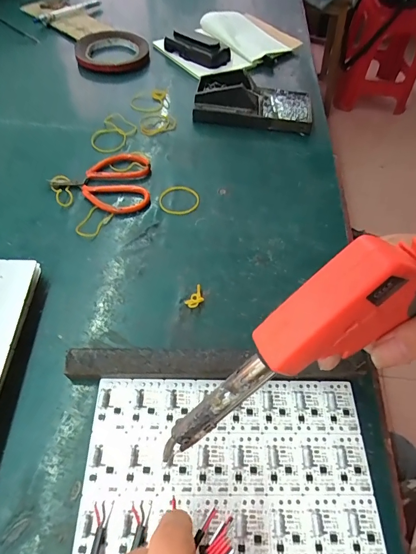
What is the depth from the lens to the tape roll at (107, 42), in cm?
56.9
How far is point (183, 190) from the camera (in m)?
0.398
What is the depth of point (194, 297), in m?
0.327
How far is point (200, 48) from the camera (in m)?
0.554
